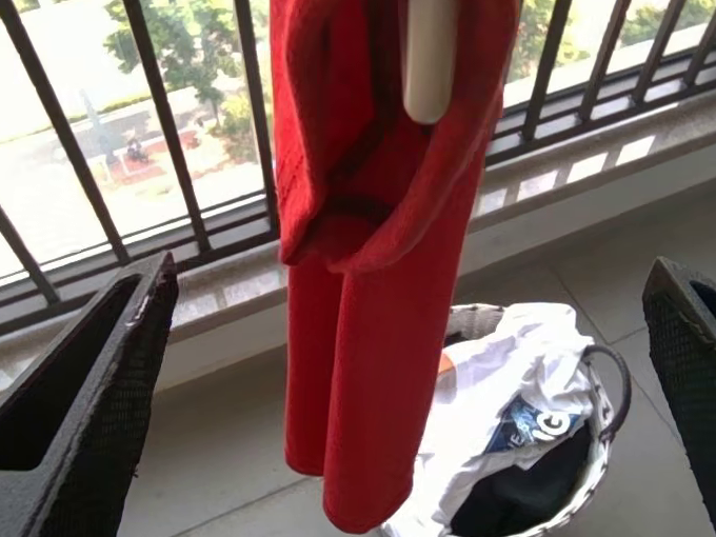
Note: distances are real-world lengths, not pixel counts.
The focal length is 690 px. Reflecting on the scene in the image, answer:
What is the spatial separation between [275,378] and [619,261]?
84.0cm

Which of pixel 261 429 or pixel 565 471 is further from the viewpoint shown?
pixel 261 429

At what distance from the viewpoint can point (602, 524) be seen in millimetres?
1247

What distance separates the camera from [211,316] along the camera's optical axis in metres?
1.167

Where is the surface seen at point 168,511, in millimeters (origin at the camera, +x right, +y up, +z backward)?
(-352, -449, -1236)

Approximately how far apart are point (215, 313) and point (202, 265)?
90mm

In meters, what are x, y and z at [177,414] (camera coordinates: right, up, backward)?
(-0.363, -0.291, -1.346)

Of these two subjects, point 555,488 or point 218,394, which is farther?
point 218,394

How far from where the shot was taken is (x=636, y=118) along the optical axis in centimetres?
145.0

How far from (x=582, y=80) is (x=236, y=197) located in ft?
2.373

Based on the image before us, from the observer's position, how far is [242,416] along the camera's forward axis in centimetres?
134.1

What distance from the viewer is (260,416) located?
4.397 ft

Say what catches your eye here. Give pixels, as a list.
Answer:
- red cloth (382, 178)

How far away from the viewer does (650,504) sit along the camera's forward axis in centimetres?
126.7

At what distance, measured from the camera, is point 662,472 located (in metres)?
1.302

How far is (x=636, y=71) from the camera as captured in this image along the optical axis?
4.629ft

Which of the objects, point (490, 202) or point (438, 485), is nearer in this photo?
point (438, 485)

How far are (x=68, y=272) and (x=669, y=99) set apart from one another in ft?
4.036
